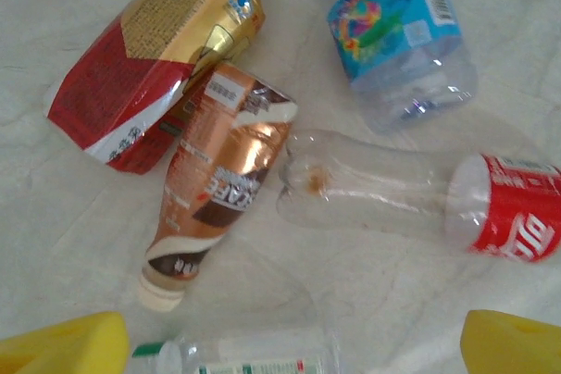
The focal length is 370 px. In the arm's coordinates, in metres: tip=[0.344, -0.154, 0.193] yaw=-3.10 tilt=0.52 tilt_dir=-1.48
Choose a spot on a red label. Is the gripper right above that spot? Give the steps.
Red label: at (528, 223)
Going straight down, the gripper lands at: (300, 257)
Offset right in the image ≈ 0.126 m
Offset up in the image ≈ 0.024 m
Image right, in the arm's axes = (cos(yaw), sin(yaw)) = (cos(-3.10), sin(-3.10)) = (-0.999, -0.042)
Image up, in the arm's axes = (-sin(yaw), cos(yaw)) = (0.042, -0.999)
Move = offset right * image right + offset up * image up = 0.126 * (-0.999, -0.042) + 0.024 * (0.042, -0.999) = (-0.125, -0.029) m
Target = tip + move = (0.344, -0.154) + (-0.125, -0.029) = (0.219, -0.183) m
Distance to move = sqrt((-0.125)^2 + (-0.029)^2) = 0.128 m
Lined up (within 0.02 m)? 0.128 >= 0.02, so no
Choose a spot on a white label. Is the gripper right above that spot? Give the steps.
White label: at (223, 90)
Going straight down, the gripper lands at: (300, 257)
Offset right in the image ≈ -0.041 m
Offset up in the image ≈ 0.101 m
Image right, in the arm's axes = (cos(yaw), sin(yaw)) = (cos(-3.10), sin(-3.10)) = (-0.999, -0.042)
Image up, in the arm's axes = (-sin(yaw), cos(yaw)) = (0.042, -0.999)
Move = offset right * image right + offset up * image up = -0.041 * (-0.999, -0.042) + 0.101 * (0.042, -0.999) = (0.045, -0.099) m
Target = tip + move = (0.344, -0.154) + (0.045, -0.099) = (0.389, -0.253) m
Distance to move = sqrt(0.045^2 + (-0.099)^2) = 0.109 m
Lined up (within 0.02 m)? 0.109 >= 0.02, so no
